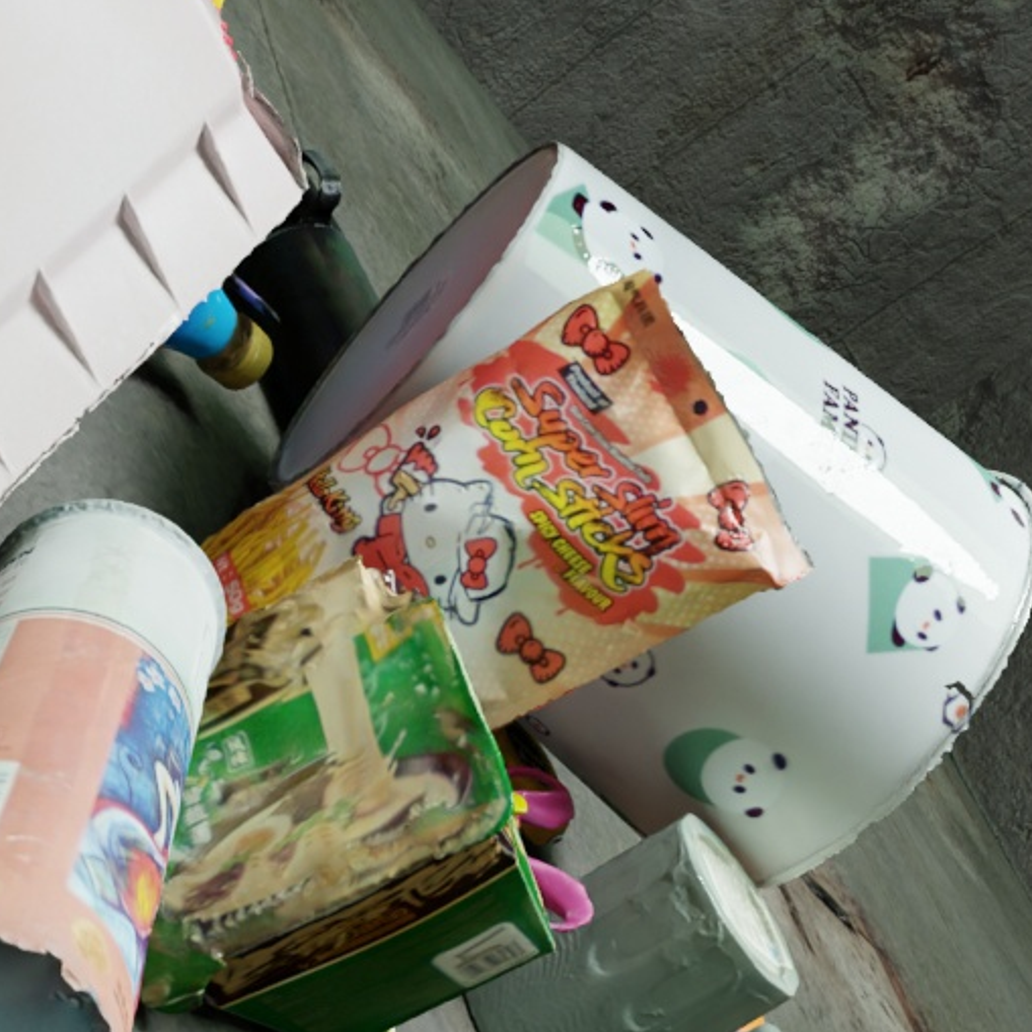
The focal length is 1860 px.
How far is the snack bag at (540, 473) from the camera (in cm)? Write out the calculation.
Edges: (234, 620), (711, 379)
Physical size: about 18.5 cm
Size in the image = sqrt((711 - 234)^2 + (620 - 379)^2) = 534 px
Distance from the camera = focal length * physical size / size in the image = 1860 * 18.5 / 534 = 64.4 cm
